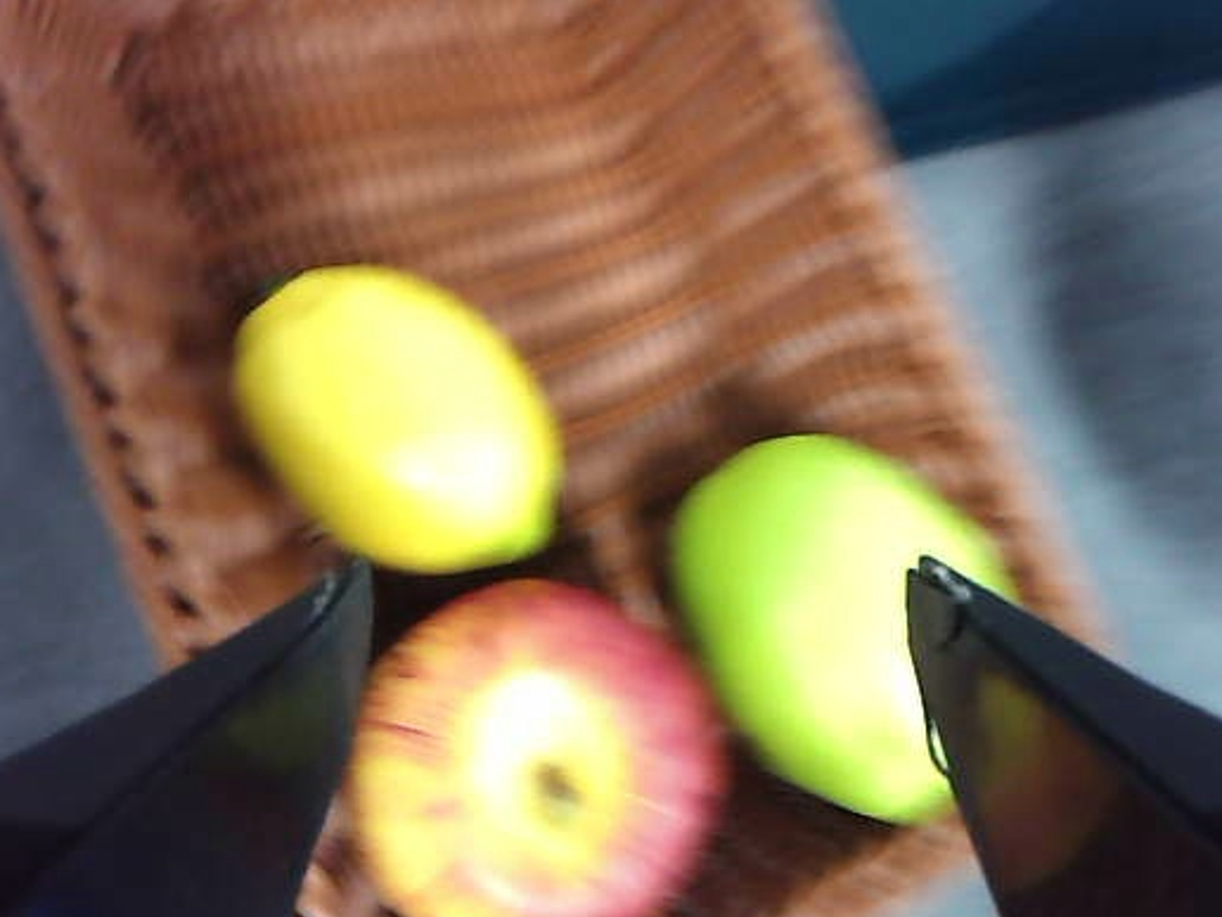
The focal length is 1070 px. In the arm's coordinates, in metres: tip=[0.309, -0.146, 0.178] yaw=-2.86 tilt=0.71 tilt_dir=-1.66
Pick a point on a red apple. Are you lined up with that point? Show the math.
Red apple: pixel (538, 759)
Going straight down, the gripper lands at: (503, 667)
Error right in the image ~ 0.007 m
Error up in the image ~ -0.017 m
Image right, in the arm's axes = (cos(yaw), sin(yaw)) = (cos(-2.86), sin(-2.86)) = (-0.961, -0.278)
Image up, in the arm's axes = (-sin(yaw), cos(yaw)) = (0.278, -0.961)
Move = error right * image right + error up * image up = 0.007 * (-0.961, -0.278) + (-0.017) * (0.278, -0.961) = (-0.011, 0.014) m
Goal = tip + move = (0.309, -0.146) + (-0.011, 0.014) = (0.298, -0.132) m
Distance to move = sqrt((-0.011)**2 + 0.014**2) = 0.018 m
Lined up (within 0.02 m)? 0.018 < 0.02, so yes
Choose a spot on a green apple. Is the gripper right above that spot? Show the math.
Green apple: pixel (813, 612)
Going straight down, the gripper lands at: (503, 667)
Error right in the image ~ 0.066 m
Error up in the image ~ 0.012 m
Image right, in the arm's axes = (cos(yaw), sin(yaw)) = (cos(-2.86), sin(-2.86)) = (-0.961, -0.278)
Image up, in the arm's axes = (-sin(yaw), cos(yaw)) = (0.278, -0.961)
Move = error right * image right + error up * image up = 0.066 * (-0.961, -0.278) + 0.012 * (0.278, -0.961) = (-0.060, -0.030) m
Goal = tip + move = (0.309, -0.146) + (-0.060, -0.030) = (0.249, -0.176) m
Distance to move = sqrt((-0.060)**2 + (-0.030)**2) = 0.067 m
Lined up (within 0.02 m)? 0.067 >= 0.02, so no
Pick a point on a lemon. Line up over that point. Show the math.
Lemon: pixel (396, 418)
Going straight down, the gripper lands at: (503, 667)
Error right in the image ~ -0.023 m
Error up in the image ~ 0.051 m
Image right, in the arm's axes = (cos(yaw), sin(yaw)) = (cos(-2.86), sin(-2.86)) = (-0.961, -0.278)
Image up, in the arm's axes = (-sin(yaw), cos(yaw)) = (0.278, -0.961)
Move = error right * image right + error up * image up = -0.023 * (-0.961, -0.278) + 0.051 * (0.278, -0.961) = (0.036, -0.043) m
Goal = tip + move = (0.309, -0.146) + (0.036, -0.043) = (0.345, -0.189) m
Distance to move = sqrt(0.036**2 + (-0.043)**2) = 0.056 m
Lined up already (within 0.02 m)? 0.056 >= 0.02, so no
